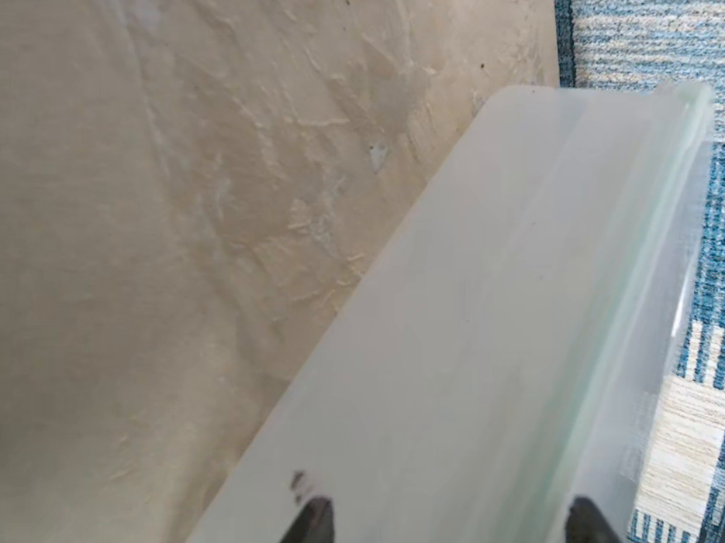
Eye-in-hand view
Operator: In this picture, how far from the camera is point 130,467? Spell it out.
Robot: eleven centimetres
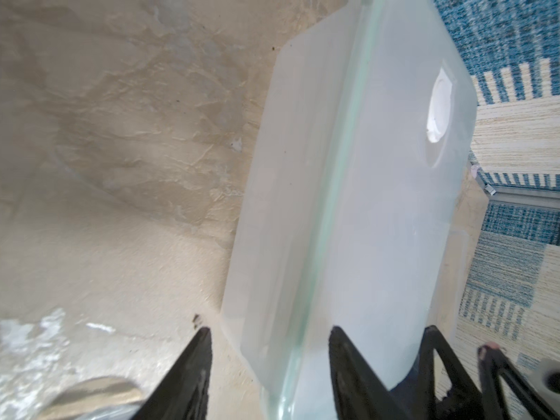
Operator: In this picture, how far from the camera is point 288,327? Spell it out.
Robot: ten centimetres
